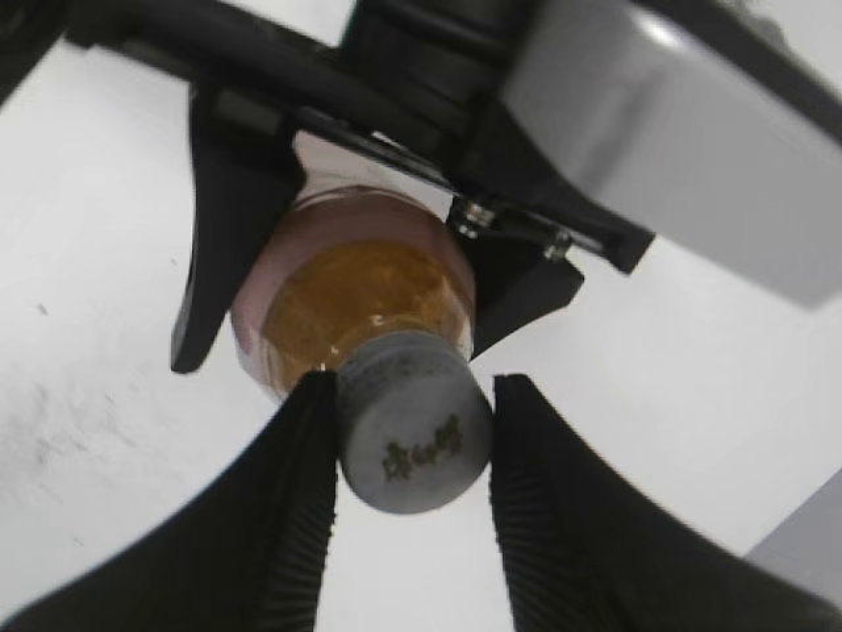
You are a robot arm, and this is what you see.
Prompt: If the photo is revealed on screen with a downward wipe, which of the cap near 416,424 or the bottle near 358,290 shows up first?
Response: The bottle

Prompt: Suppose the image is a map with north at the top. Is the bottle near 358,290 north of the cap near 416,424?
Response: Yes

